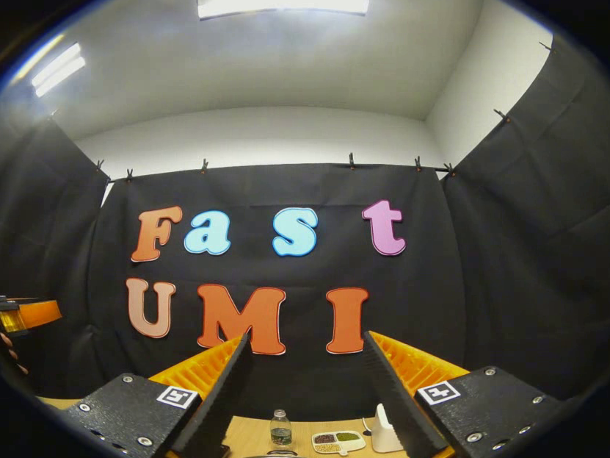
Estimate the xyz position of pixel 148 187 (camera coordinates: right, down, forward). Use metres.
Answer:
(-0.827, -0.255, 1.033)

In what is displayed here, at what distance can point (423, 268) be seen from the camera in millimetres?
863

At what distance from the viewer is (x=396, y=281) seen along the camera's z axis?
2.824 feet

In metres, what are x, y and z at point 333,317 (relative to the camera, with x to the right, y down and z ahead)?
(0.108, 0.378, 0.824)

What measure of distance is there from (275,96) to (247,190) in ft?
5.946

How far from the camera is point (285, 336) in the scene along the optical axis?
0.800m

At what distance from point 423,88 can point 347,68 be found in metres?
0.851

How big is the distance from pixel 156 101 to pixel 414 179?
276.9cm

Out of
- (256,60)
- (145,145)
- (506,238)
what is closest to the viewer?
(506,238)

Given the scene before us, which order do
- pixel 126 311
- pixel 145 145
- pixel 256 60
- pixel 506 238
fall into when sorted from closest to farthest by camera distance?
pixel 506 238, pixel 126 311, pixel 256 60, pixel 145 145

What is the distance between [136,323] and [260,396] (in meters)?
0.634

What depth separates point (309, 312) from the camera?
0.833 meters

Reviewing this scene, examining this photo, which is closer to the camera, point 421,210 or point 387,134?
point 421,210

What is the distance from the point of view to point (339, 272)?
2.883ft

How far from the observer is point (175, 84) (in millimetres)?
1749

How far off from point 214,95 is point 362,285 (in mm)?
2520

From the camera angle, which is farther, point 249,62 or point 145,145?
point 145,145

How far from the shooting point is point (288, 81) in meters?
1.937

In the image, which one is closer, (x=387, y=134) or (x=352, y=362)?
(x=352, y=362)

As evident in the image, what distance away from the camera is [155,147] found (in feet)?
6.614

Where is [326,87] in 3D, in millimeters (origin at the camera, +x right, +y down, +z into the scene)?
(221, -1656, 2030)

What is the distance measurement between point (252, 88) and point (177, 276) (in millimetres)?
2197

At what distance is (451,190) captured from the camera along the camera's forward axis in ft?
3.241
